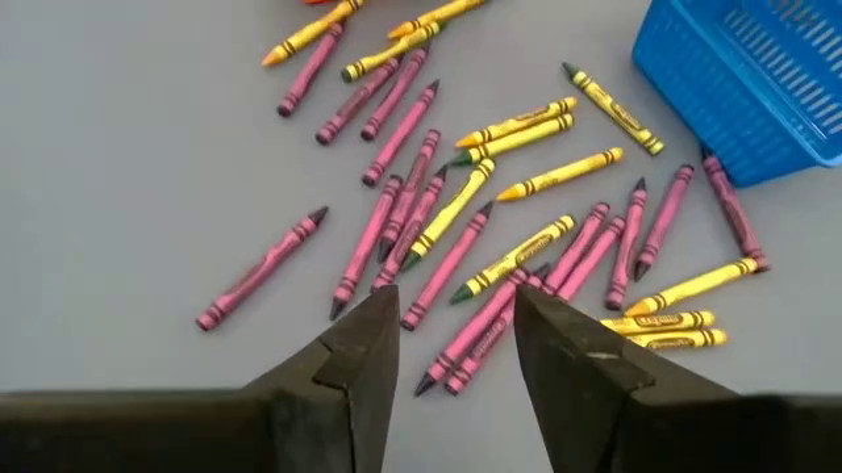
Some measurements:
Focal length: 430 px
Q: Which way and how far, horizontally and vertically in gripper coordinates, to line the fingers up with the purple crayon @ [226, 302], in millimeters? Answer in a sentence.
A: Aligning the claw with the purple crayon @ [226, 302] in the gripper frame takes 110 mm left and 56 mm down.
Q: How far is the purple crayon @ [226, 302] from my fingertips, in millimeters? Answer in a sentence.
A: The gap from the gripper tips to the purple crayon @ [226, 302] is around 159 mm.
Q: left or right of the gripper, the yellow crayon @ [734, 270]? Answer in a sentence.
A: Aligning the TCP with the yellow crayon @ [734, 270] requires a shift to the right.
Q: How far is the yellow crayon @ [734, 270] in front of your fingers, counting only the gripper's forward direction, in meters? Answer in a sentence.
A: Looking down the gripper's axis, the fingertips are behind the yellow crayon @ [734, 270] by 0.135 m.
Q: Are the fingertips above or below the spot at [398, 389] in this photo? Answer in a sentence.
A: The fingertips appear above the spot at [398, 389] in the photo.
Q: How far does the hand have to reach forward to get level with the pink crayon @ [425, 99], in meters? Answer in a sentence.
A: Depth-wise, along the approach, the pink crayon @ [425, 99] lies in front of the fingers by 0.199 m.
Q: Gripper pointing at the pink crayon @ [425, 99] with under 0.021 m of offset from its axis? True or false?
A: false
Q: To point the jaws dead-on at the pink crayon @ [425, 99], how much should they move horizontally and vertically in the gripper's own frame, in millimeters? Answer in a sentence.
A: In the gripper frame, pointing the fingers straight at the pink crayon @ [425, 99] calls for a shift of 6 mm left and 40 mm up.
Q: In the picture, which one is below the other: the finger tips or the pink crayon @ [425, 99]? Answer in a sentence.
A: The finger tips appear below the pink crayon @ [425, 99] in the picture.
